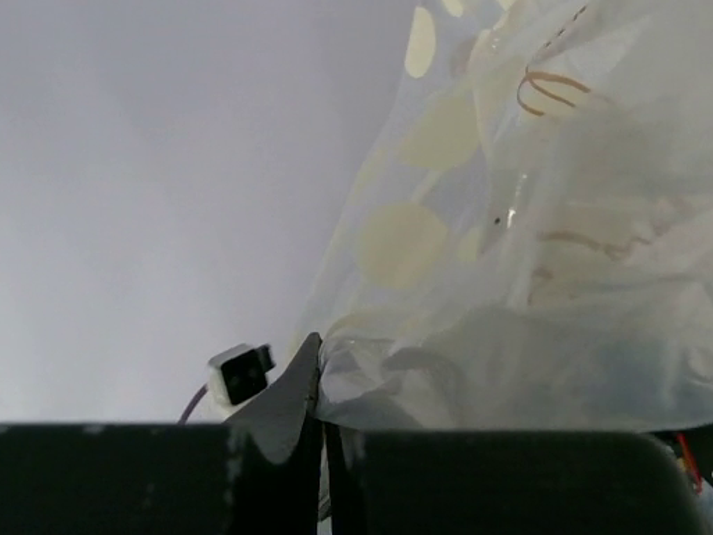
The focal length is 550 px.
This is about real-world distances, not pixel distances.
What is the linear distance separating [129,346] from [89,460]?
2.413 feet

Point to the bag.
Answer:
(544, 217)

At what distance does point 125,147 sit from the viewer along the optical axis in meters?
0.621

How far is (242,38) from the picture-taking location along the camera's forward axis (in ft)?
2.009

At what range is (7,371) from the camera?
26.27 inches

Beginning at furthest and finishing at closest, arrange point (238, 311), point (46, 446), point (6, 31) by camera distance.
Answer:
point (238, 311), point (6, 31), point (46, 446)

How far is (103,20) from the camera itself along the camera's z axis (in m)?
0.577

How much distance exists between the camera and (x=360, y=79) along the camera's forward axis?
2.140 ft

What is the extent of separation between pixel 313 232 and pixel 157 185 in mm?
207

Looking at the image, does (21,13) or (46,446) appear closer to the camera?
(46,446)

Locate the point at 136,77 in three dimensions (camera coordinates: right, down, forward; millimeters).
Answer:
(-258, -224, 604)

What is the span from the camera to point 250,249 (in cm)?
70.5

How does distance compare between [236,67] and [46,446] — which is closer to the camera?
[46,446]

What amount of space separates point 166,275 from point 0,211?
20.4 centimetres

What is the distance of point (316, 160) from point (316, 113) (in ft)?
0.192

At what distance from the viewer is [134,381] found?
0.717 m

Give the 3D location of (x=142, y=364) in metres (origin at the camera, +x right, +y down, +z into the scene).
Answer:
(-0.296, 0.130, 0.713)

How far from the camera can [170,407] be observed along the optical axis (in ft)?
2.444
